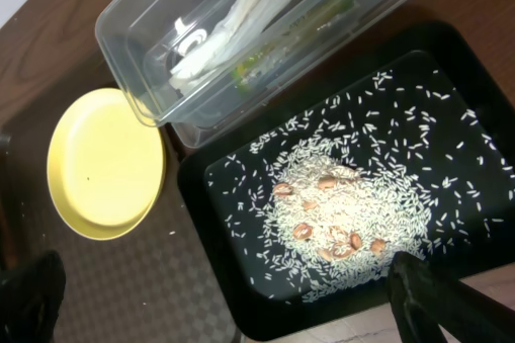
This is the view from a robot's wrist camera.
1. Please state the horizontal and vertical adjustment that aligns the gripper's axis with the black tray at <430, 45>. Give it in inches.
Shift it 6.9in to the right and 1.8in up.
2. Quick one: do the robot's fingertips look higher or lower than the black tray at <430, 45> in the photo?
In the photo, the robot's fingertips appear lower than the black tray at <430, 45>.
